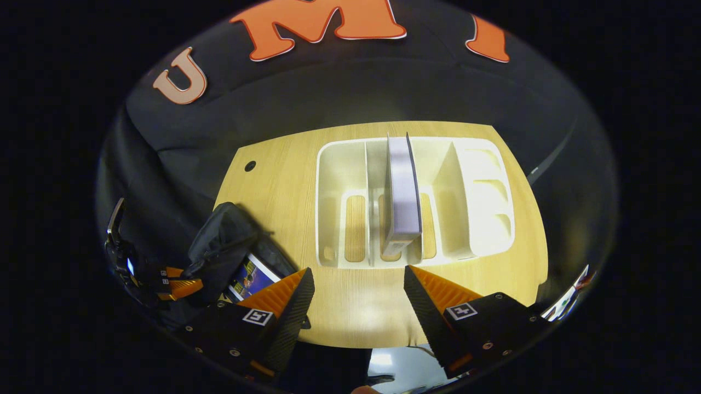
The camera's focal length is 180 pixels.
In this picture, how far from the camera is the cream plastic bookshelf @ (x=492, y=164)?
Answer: 245 millimetres
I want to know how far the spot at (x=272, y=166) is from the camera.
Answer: 579 millimetres
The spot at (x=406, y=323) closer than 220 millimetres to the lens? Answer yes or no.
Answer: No
